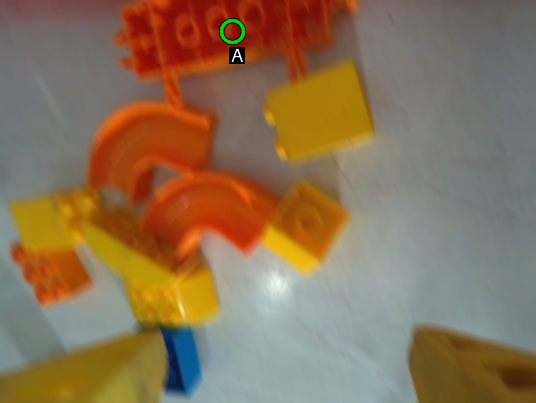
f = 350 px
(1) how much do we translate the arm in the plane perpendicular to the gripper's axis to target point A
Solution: Adjust 24 mm to the left and 77 mm up.
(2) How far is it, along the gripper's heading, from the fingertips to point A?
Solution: 107 mm along the approach axis.
